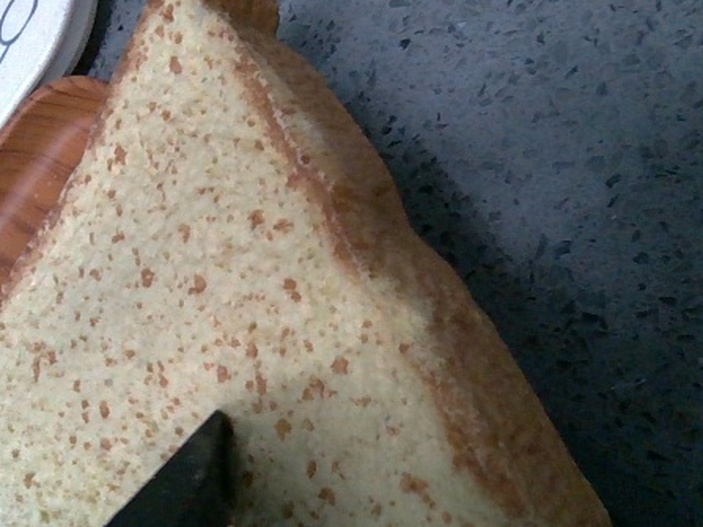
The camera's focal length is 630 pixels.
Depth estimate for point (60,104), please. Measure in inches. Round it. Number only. 6
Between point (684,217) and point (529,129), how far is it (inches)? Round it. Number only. 1
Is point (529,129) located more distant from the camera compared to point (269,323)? Yes
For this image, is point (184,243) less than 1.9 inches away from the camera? No
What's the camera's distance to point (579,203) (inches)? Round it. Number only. 4
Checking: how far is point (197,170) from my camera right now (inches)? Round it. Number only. 4
